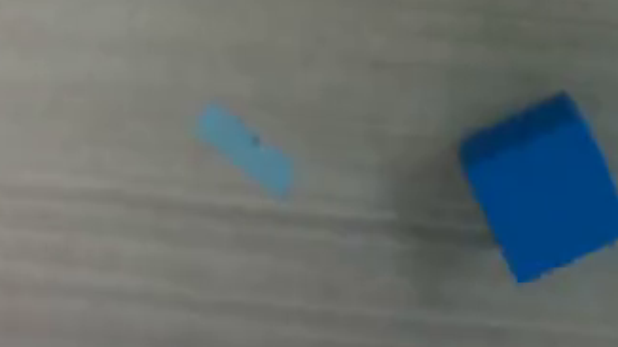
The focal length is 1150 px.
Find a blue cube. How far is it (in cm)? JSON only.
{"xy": [539, 175], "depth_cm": 22.0}
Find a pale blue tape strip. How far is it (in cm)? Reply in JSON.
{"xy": [218, 127], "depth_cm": 24.0}
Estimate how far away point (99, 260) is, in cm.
24.4
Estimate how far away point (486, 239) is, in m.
0.246
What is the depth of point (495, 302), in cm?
24.8
